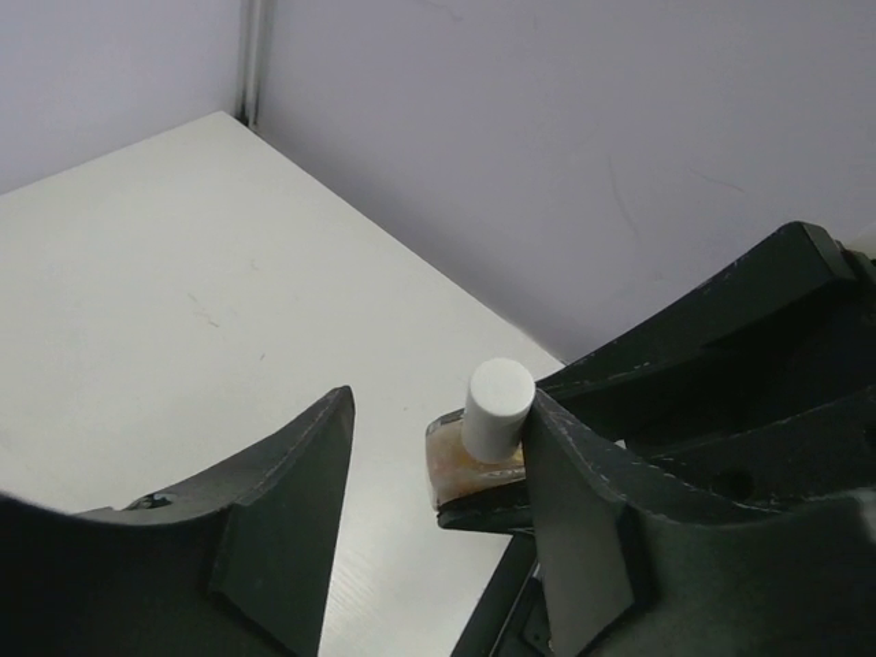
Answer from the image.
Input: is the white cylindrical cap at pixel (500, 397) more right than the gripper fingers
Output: Yes
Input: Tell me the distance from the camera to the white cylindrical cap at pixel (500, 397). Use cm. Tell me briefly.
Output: Somewhere near 12.7 cm.
